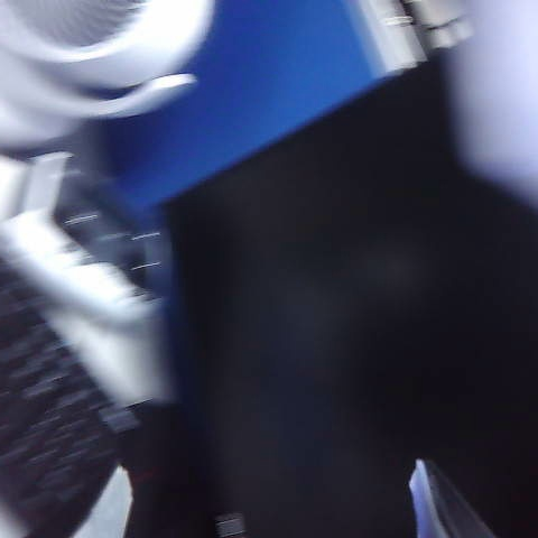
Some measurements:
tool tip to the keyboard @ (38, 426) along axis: 22.9 cm
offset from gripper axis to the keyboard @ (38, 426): left 23.2 cm / down 25.7 cm
